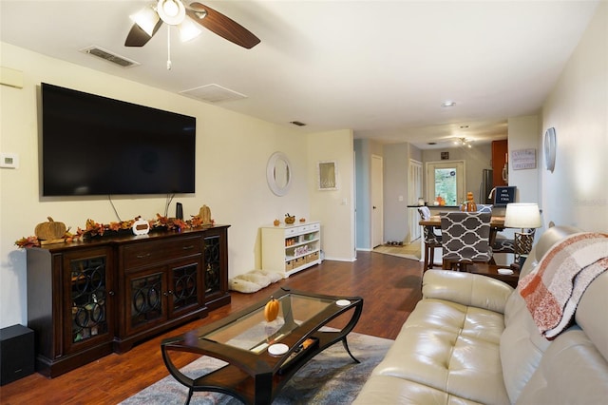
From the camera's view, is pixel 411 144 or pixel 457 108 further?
pixel 411 144

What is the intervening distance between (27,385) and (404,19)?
3427 mm

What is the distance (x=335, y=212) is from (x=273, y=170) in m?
1.49

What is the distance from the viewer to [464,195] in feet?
29.5

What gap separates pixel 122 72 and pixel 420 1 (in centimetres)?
259

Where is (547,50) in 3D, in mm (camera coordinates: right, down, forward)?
(1967, -1223, 2717)

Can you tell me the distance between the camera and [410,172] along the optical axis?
823 centimetres

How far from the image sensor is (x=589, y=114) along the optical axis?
234 cm

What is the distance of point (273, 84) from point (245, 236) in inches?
88.5

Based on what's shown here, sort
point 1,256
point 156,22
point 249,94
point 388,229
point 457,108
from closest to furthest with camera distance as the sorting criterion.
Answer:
1. point 156,22
2. point 1,256
3. point 249,94
4. point 457,108
5. point 388,229

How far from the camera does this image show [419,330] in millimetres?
1863

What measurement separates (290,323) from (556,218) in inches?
124

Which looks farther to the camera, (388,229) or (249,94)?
(388,229)

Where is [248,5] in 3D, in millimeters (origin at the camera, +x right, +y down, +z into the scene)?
(-333, -1181, 2016)

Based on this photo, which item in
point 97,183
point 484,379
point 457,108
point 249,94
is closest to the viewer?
point 484,379

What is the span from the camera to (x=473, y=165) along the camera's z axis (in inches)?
349

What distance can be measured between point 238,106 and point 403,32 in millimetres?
2492

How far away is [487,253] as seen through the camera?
3631mm

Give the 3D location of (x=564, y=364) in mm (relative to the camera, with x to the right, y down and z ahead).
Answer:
(763, 474, 984)

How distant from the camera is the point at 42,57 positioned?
2.67m

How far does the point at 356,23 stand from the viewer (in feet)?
7.37

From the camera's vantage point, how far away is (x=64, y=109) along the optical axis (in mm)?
2668

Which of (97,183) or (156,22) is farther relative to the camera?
(97,183)
